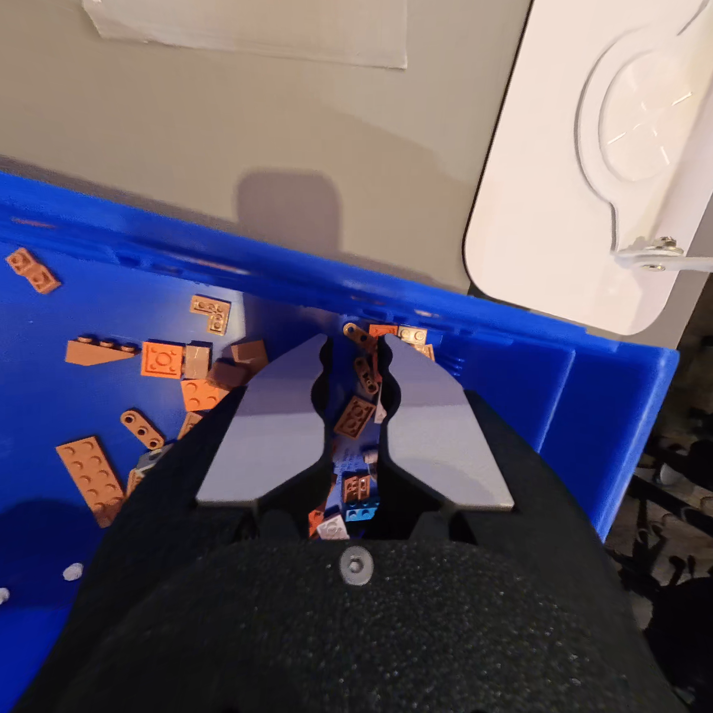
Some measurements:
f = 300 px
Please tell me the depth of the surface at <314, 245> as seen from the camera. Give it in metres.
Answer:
about 0.152m
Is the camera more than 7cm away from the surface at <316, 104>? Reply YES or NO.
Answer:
YES
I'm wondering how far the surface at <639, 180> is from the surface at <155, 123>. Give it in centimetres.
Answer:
about 25.7cm
